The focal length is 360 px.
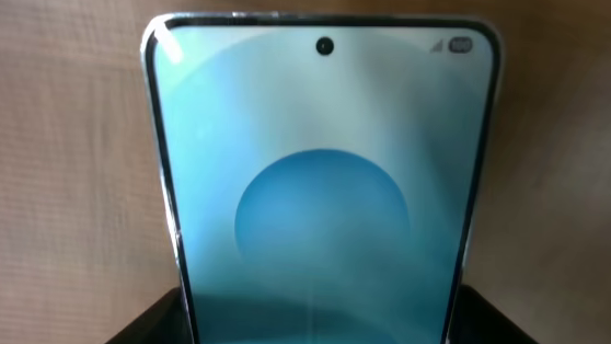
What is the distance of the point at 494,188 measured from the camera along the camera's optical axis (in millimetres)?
91

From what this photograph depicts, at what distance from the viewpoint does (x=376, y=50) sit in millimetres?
64

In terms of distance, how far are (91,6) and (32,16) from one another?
1.2 centimetres

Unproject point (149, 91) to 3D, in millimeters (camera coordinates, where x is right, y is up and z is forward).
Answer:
(-29, 15, 69)

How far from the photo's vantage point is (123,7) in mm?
74

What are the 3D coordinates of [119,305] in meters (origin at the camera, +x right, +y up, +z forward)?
(-0.052, -0.038, 0.101)

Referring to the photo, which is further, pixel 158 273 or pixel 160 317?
pixel 158 273

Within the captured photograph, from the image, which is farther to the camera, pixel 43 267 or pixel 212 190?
pixel 43 267

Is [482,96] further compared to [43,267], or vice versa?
[43,267]

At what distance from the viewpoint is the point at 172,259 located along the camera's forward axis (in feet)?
0.316

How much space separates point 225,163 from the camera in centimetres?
7.1

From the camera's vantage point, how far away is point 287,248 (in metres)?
0.078

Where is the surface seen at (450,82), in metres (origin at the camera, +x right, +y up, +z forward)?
(0.027, 0.017, 0.066)

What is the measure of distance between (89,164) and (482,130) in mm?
89

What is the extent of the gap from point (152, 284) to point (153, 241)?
0.014 metres

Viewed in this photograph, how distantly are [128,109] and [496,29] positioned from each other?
3.29 inches

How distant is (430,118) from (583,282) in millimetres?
82

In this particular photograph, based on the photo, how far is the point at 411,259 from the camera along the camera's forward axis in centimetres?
7.8

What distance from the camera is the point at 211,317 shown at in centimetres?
8.5

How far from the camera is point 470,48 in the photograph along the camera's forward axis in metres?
0.064

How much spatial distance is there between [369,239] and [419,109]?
29 mm
